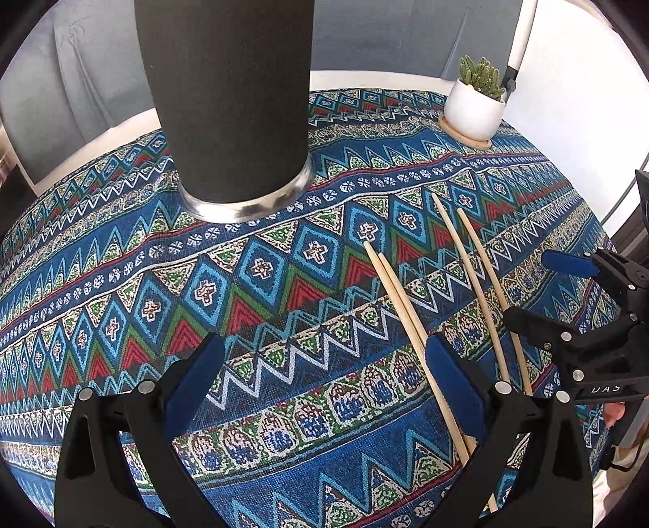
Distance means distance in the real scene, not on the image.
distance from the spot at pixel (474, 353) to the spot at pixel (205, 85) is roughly 206 millimeters
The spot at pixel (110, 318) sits 119 millimeters from the camera.
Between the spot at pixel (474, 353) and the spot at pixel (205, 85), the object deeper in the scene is the spot at pixel (474, 353).
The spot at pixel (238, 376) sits 112 millimeters from the camera.
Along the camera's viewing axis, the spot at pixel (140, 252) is 145 millimeters out.
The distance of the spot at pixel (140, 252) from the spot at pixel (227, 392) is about 116 millimeters.
